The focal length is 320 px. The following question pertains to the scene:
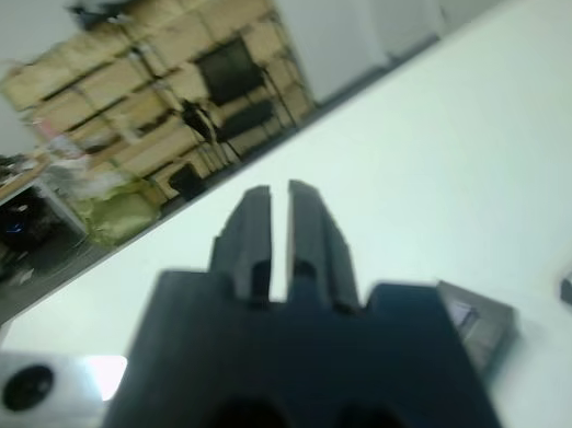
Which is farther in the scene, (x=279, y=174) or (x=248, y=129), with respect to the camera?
(x=248, y=129)

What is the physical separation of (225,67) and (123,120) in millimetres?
1071

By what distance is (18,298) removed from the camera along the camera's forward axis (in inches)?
96.67

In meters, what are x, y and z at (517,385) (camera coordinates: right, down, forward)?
(0.145, 0.108, 0.201)

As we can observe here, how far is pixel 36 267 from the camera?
9.150ft

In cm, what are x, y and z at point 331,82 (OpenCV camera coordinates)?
(40.3, -116.7, 288.8)

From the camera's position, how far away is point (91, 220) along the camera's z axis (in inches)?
91.26

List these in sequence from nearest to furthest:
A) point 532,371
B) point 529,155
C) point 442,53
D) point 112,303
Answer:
point 532,371 → point 529,155 → point 112,303 → point 442,53

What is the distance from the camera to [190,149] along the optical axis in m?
2.61

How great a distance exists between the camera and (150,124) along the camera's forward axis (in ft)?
9.37

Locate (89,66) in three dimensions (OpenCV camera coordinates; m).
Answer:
(-1.585, -1.193, 2.575)

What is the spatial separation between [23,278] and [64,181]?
112.9cm

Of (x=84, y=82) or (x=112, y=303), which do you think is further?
(x=84, y=82)

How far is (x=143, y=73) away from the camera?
8.790 ft

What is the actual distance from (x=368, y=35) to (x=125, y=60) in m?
2.02

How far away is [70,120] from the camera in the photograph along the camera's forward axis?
8.872 ft

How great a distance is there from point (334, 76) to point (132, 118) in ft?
5.96

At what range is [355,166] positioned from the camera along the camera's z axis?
1.592 ft

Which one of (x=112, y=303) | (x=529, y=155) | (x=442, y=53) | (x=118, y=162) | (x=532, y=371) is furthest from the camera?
(x=118, y=162)

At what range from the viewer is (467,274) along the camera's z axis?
0.892ft

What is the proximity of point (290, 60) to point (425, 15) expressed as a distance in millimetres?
1193

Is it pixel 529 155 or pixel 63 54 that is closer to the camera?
pixel 529 155

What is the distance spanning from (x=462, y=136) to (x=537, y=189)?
14.4 cm
